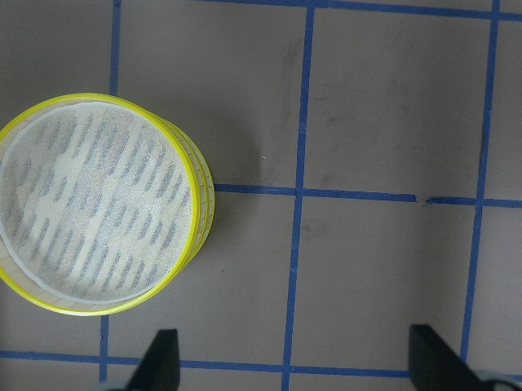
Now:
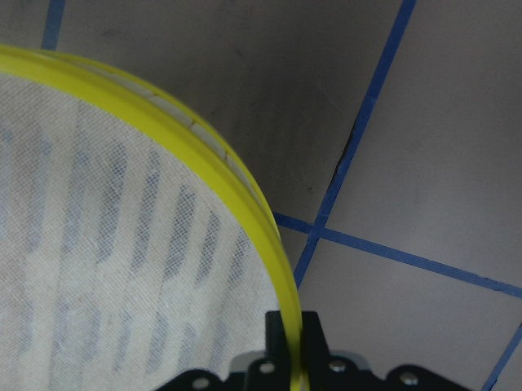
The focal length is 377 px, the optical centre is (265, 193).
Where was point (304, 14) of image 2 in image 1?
[437, 77]
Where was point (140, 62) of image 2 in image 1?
[353, 129]
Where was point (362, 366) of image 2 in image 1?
on the gripper
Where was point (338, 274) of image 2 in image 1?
[502, 227]
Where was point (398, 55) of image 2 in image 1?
[497, 83]
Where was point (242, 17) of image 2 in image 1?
[403, 89]
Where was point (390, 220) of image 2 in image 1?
out of view
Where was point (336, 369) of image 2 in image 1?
on the gripper
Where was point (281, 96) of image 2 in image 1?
[436, 125]
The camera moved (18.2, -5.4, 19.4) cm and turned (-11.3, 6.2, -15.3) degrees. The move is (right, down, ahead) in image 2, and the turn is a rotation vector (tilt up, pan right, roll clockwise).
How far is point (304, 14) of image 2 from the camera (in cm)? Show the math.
Same point in image 1: (437, 77)
Lens distortion: small
Without the rotation = (437, 77) rotated by (11.3, -6.2, 15.3) degrees = (435, 45)
Disparity in x = 435 − 304 = 131 px
Pixels from centre = 435 − 265 = 170 px
Depth = (focal length × move right − pixels from centre × move ahead) ÷ disparity = (377 × 18.2 − 170 × 19.4) ÷ 131 = (6861.4 − 3298) ÷ 131 = 3563.4 ÷ 131 = 27.2 cm
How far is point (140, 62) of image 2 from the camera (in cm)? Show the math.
Same point in image 1: (353, 129)
Lens distortion: small
Without the rotation = (353, 129) rotated by (11.3, -6.2, 15.3) degrees = (338, 73)
Disparity in x = 338 − 140 = 198 px
Pixels from centre = 338 − 265 = 73 px
Depth = (focal length × move right − pixels from centre × move ahead) ÷ disparity = (377 × 18.2 − 73 × 19.4) ÷ 198 = (6861.4 − 1416.2) ÷ 198 = 5445.2 ÷ 198 = 27.5 cm
